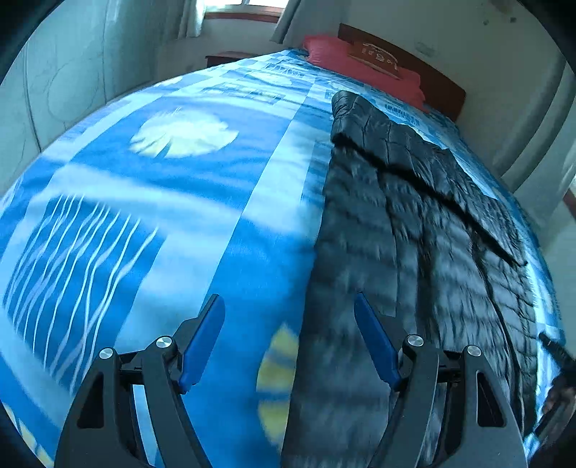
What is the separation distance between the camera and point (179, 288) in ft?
0.46

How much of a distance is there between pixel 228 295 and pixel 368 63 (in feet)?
4.88

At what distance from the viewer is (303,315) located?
0.14 meters

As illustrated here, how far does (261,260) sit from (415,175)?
8.63 inches

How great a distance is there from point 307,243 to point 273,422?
0.14m

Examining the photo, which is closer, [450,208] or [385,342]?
[385,342]

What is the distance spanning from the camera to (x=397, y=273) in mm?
180

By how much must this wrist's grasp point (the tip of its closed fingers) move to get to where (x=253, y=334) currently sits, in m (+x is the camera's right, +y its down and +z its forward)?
(-0.025, 0.027, 0.005)

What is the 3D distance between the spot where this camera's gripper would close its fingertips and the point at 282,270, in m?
0.04

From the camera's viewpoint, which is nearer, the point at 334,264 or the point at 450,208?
the point at 334,264

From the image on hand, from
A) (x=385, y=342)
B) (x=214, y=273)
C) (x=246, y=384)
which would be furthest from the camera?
(x=214, y=273)

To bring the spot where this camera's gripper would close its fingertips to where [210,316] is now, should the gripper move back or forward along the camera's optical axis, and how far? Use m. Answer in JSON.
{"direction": "back", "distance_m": 0.037}

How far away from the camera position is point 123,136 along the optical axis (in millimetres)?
212

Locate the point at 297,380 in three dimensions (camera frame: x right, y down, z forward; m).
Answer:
(0.004, 0.080, 0.109)

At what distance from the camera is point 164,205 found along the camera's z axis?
0.17m

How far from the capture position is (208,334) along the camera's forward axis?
3.40 inches

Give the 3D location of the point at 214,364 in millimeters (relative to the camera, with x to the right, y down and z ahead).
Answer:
(-48, 77, 117)

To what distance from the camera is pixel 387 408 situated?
0.10 m

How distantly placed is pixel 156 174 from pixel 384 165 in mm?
261

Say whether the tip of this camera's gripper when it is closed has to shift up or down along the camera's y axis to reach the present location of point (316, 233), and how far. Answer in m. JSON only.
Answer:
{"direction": "up", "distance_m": 0.042}

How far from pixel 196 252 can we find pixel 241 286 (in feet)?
0.14

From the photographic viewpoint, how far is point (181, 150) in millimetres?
222

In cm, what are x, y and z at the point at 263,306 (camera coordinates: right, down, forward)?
(-2.0, 4.6, 15.0)

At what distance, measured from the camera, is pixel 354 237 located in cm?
18.9

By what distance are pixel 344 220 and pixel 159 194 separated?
176 millimetres

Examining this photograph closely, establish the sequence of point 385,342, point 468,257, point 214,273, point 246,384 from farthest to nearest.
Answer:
point 468,257, point 214,273, point 246,384, point 385,342

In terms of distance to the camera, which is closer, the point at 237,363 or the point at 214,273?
the point at 237,363
